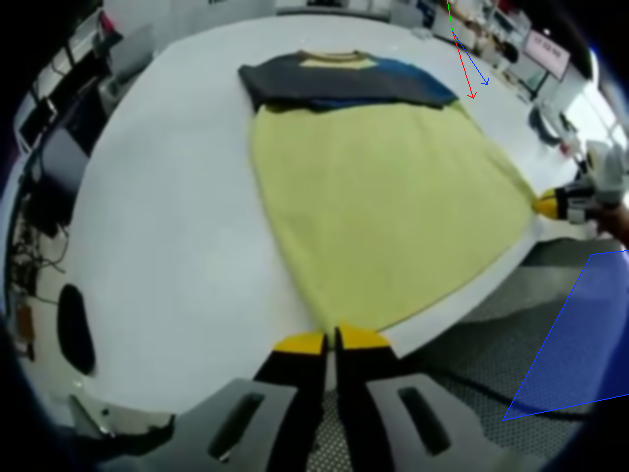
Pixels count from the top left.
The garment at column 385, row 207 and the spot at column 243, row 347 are 0.153 meters apart.
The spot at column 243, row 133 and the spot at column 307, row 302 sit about 0.174 meters from each other.
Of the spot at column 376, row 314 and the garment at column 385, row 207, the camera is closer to the spot at column 376, row 314.
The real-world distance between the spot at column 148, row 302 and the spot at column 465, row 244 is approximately 0.285 meters.
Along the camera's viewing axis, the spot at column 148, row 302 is 0.127 meters out.
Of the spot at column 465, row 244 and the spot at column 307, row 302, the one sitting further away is the spot at column 465, row 244.
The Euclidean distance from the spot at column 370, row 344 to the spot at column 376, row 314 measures 0.054 meters.
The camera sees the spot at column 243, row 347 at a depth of 0.123 meters.
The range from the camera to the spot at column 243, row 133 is 0.191 meters.
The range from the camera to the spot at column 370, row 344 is 0.086 meters.
